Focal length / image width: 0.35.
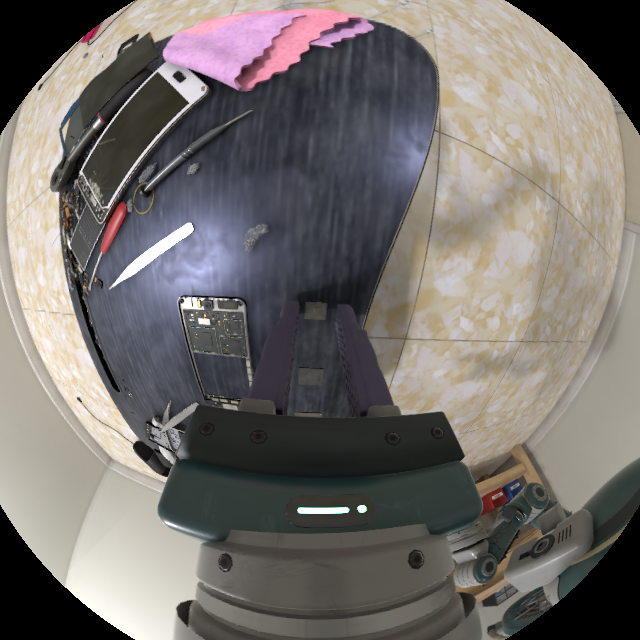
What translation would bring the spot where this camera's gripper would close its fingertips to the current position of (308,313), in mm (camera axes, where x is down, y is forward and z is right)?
(0, 11, -7)

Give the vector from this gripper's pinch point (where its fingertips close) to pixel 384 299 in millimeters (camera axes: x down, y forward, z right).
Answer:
(-40, 311, 145)

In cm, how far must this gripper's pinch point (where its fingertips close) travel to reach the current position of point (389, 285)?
34.0

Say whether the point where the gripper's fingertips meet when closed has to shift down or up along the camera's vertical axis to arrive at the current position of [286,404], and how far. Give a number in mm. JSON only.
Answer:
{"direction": "down", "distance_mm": 39}

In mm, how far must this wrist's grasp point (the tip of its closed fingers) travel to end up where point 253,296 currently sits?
54

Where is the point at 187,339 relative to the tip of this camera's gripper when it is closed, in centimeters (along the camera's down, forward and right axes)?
(2.4, 2.0, -12.6)

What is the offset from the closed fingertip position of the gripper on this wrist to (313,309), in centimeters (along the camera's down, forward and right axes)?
(-0.3, 1.0, -0.3)

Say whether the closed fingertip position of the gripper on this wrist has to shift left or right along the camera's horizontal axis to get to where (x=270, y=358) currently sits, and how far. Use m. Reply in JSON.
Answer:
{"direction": "left", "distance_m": 0.021}

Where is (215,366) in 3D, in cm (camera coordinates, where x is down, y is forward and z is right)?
(4.7, 20.5, -10.6)

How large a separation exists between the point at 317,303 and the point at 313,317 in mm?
13

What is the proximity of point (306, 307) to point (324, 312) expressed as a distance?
0.050 ft

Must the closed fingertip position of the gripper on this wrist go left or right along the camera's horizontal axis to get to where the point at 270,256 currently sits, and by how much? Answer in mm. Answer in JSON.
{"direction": "left", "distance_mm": 35}

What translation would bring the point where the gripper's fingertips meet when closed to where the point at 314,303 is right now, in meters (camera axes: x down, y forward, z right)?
(-0.008, 0.008, -0.002)

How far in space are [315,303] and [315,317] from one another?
1.2cm

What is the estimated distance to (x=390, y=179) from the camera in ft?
0.438

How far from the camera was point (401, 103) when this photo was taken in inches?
4.03

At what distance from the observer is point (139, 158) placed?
10.3 centimetres

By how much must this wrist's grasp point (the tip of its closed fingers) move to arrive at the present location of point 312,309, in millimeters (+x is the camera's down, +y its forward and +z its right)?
(-3, 10, -4)

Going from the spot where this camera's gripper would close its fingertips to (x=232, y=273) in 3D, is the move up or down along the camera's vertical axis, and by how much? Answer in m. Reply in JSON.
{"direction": "up", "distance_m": 0.031}

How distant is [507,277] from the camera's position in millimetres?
452
